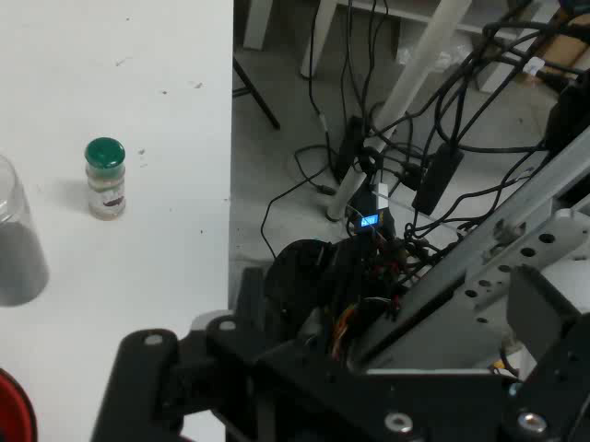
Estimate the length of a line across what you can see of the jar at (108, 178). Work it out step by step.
Real size ~ 3.4 cm
Opposite edges: (88, 178), (123, 178)
Size in pixels = 123 - 88 = 35 px
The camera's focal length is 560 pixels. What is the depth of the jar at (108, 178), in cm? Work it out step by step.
Distance from the camera = focal length * real size / size in pixels = 560 * 3.4 / 35 = 54.4 cm
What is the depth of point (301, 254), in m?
1.110
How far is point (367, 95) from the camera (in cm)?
155.1
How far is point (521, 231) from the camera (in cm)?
48.4
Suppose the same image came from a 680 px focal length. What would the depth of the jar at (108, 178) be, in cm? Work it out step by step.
Distance from the camera = focal length * real size / size in pixels = 680 * 3.4 / 35 = 66.1 cm
